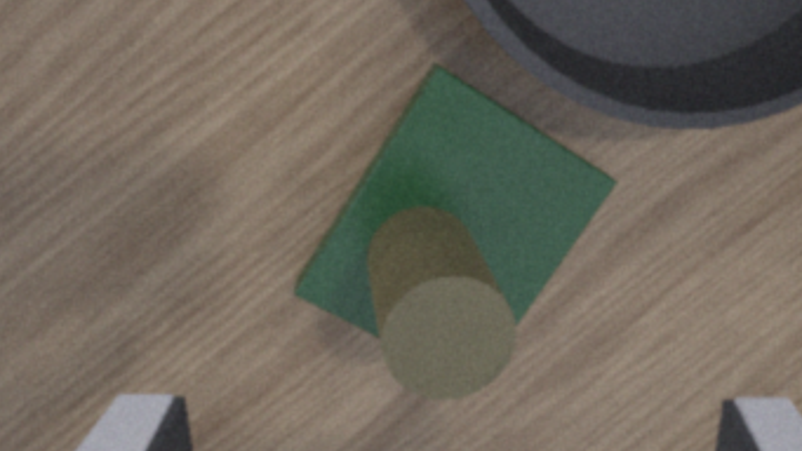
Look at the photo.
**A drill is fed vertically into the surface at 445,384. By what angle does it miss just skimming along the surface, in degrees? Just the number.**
90

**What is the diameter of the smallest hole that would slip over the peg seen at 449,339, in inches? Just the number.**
1.1

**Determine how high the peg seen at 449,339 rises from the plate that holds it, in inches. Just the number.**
1.8

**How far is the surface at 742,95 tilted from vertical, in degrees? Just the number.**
9

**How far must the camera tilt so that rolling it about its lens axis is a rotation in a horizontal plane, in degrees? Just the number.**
20

